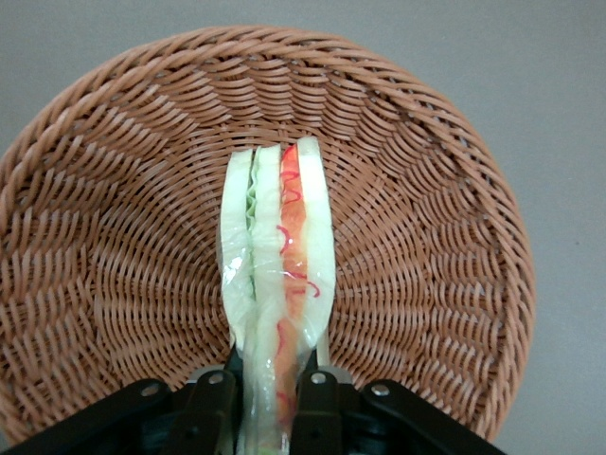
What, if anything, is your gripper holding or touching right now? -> My gripper is holding a sandwich in clear plastic wrap.
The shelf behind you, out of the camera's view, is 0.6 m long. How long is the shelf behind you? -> The shelf behind me is 0.6 m long.
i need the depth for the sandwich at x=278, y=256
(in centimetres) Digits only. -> 14.8
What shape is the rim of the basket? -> The basket's rim is round.
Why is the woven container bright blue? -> The woven container isn't bright blue; it is brown.
